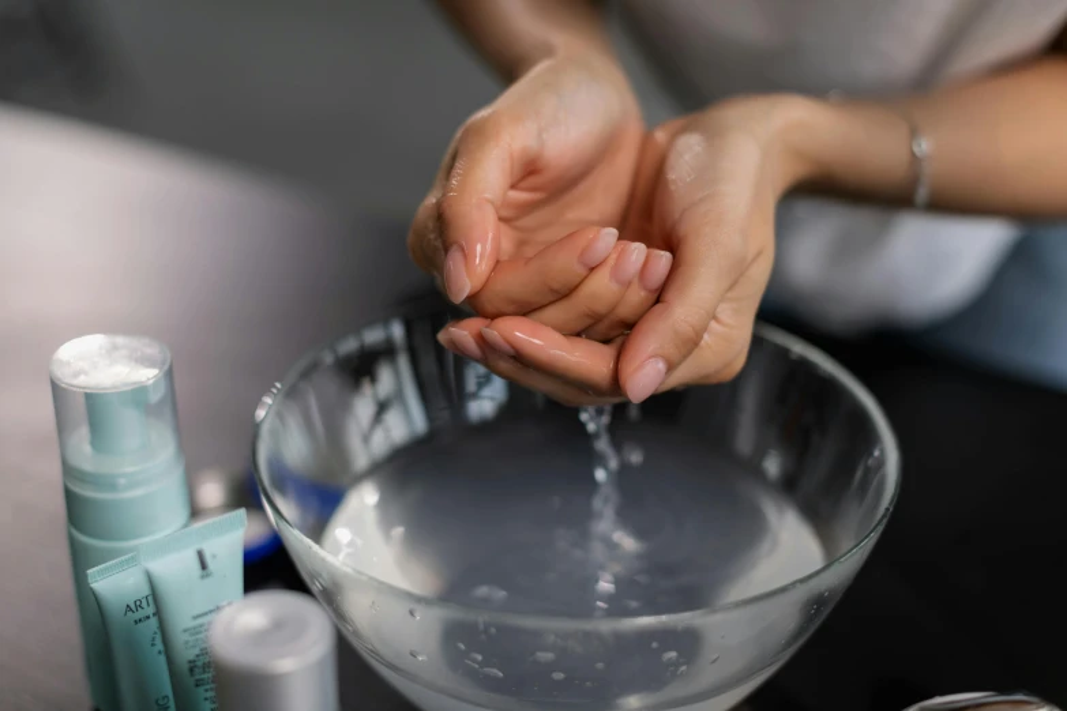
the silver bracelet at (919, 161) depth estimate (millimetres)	744
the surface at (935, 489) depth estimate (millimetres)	685
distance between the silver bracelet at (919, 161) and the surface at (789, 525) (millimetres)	210
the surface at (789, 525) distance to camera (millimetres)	622
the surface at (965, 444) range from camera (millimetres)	713
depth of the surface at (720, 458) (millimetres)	659
